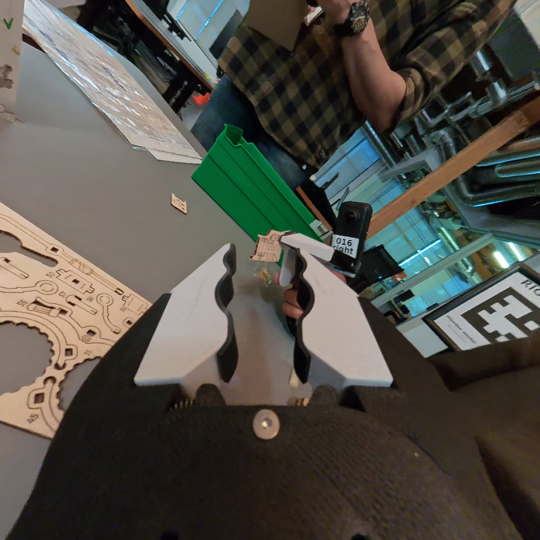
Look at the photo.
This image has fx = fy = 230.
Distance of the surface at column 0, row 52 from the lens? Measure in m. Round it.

0.16

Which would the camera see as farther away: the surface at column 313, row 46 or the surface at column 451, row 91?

surface at column 451, row 91

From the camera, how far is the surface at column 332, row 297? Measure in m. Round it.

0.09

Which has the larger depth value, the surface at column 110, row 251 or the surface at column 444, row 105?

surface at column 444, row 105

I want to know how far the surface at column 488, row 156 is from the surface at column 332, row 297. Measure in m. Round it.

3.47

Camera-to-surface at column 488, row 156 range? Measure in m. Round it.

2.40

